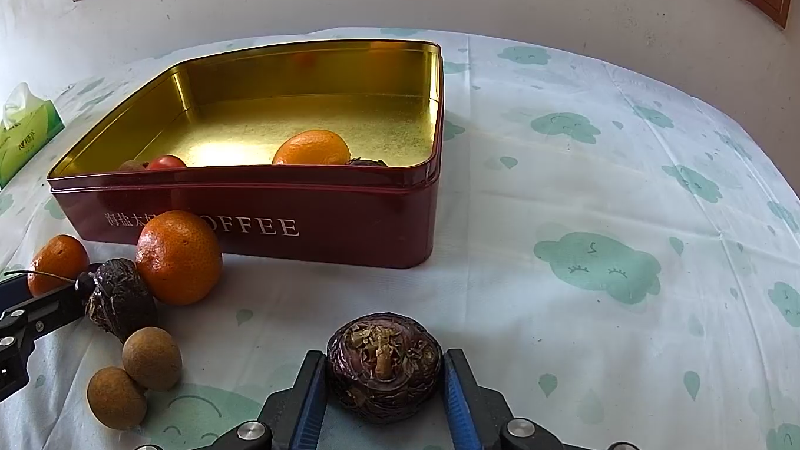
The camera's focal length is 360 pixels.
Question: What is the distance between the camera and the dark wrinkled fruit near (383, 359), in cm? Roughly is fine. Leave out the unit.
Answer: 11

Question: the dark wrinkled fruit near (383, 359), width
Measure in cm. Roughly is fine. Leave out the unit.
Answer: 4

